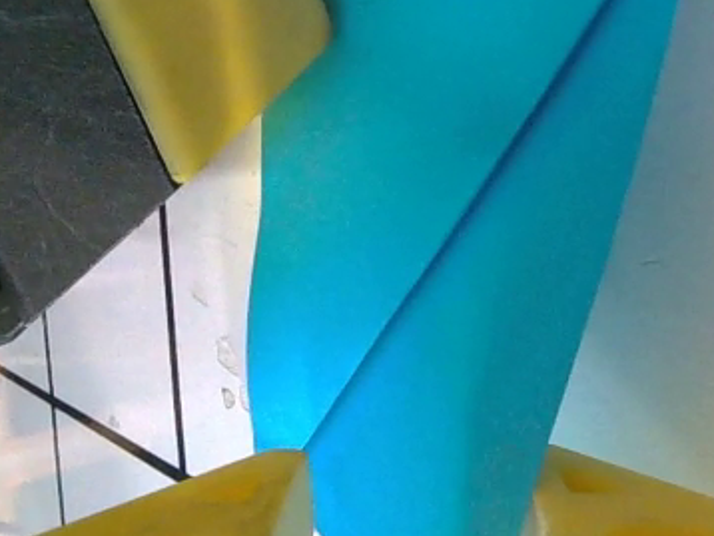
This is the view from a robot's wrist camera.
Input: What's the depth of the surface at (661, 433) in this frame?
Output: 9.9 centimetres
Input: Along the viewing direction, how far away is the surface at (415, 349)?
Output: 12.8 centimetres
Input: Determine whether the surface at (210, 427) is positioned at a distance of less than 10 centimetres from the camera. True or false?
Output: false
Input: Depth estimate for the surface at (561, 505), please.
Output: 7.5 centimetres
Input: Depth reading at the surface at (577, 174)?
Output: 10.1 centimetres
